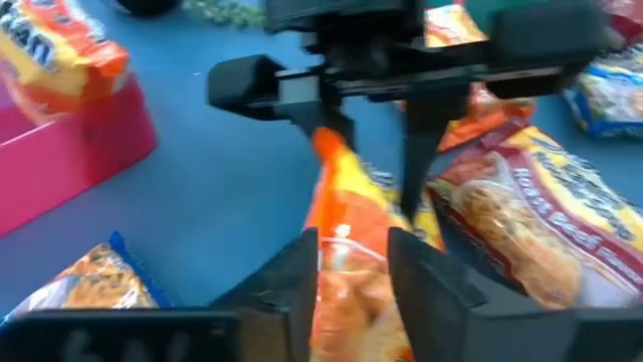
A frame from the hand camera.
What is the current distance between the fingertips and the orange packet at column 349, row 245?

Approximately 0.6 inches.

